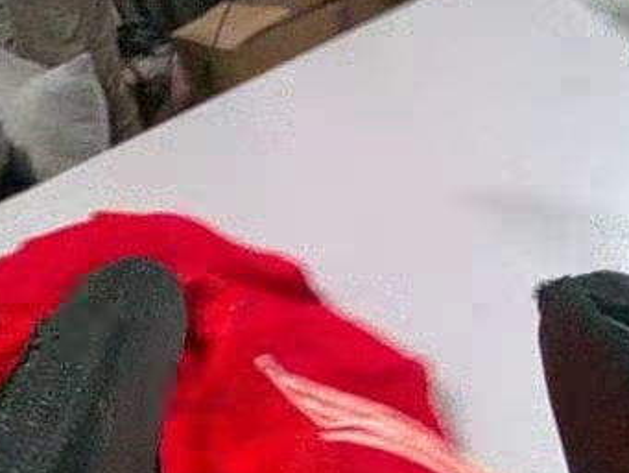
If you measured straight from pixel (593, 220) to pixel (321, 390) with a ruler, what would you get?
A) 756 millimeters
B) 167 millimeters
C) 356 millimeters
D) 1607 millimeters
B)
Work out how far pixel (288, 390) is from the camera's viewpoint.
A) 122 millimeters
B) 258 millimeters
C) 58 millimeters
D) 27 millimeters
B)
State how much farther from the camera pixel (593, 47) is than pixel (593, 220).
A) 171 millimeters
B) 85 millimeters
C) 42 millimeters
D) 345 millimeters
A)
